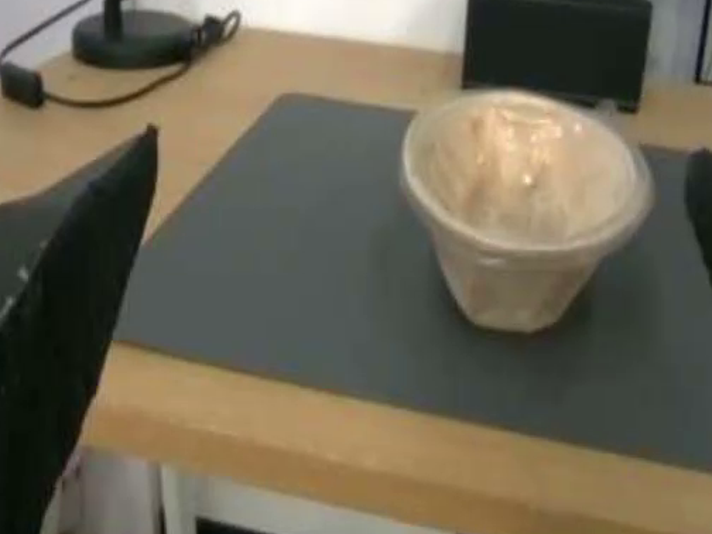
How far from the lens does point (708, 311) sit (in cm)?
43.7

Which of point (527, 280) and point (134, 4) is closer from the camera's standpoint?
point (527, 280)

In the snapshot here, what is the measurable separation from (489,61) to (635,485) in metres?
0.482

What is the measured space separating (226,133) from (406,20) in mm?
367

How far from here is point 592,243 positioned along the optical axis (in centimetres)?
34.4

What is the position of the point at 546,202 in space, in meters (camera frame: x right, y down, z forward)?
(0.131, -0.034, 0.470)

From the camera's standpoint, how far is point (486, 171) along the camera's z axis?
491mm

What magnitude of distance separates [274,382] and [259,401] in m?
0.014

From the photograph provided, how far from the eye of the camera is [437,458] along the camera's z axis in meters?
0.334

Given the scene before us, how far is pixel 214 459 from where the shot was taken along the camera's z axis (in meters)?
0.352

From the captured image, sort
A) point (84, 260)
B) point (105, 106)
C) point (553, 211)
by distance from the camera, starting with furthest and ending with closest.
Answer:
point (105, 106)
point (553, 211)
point (84, 260)

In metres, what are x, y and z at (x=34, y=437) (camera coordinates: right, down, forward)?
(-0.043, 0.017, 0.095)

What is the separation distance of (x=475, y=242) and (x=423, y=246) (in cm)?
13.7

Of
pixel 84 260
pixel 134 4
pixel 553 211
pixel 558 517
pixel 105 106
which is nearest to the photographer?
pixel 84 260

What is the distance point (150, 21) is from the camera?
816 millimetres

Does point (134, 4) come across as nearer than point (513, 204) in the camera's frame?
No

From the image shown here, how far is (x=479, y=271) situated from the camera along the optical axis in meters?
0.366

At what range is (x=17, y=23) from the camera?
100.6cm

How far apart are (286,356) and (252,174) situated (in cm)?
19.9

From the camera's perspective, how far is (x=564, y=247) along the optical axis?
339 millimetres

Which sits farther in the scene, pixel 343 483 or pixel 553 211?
pixel 553 211

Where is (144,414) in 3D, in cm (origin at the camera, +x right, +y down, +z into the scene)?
(-10.6, 5.5, 35.4)

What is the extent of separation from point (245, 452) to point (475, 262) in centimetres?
13.4
